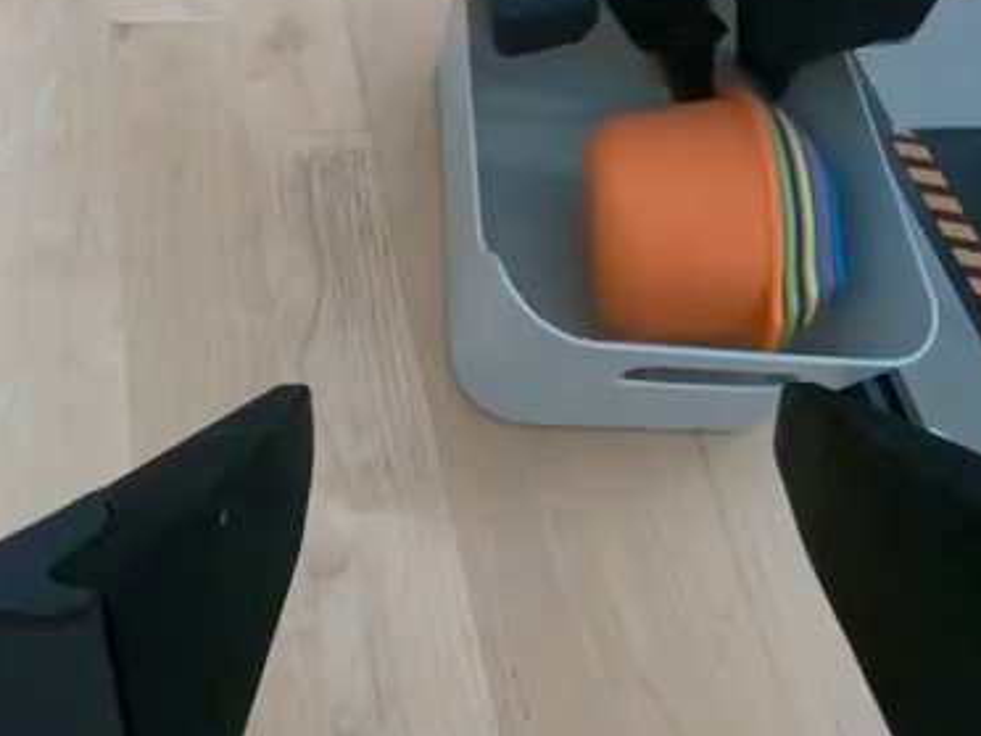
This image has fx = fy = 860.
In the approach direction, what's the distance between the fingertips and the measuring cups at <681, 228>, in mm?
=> 150 millimetres
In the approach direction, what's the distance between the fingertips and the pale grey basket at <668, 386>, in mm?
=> 136 millimetres
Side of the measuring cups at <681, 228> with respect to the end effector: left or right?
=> right
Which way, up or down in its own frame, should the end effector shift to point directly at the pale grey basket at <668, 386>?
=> down
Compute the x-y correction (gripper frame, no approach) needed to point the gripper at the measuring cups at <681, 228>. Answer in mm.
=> 56 millimetres right / 22 millimetres down
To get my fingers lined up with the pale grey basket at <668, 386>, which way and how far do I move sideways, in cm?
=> 5.3 centimetres right
